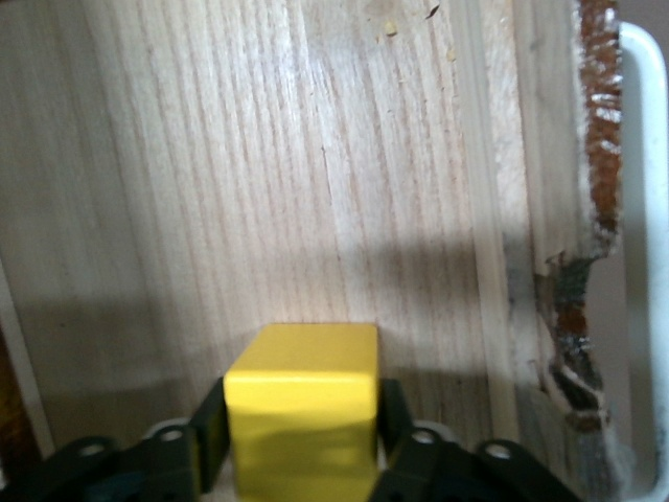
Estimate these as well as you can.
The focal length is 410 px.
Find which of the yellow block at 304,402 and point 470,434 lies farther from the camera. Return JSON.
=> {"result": "point 470,434"}
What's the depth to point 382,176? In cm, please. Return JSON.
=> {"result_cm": 16.4}
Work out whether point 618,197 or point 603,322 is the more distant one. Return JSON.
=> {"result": "point 603,322"}
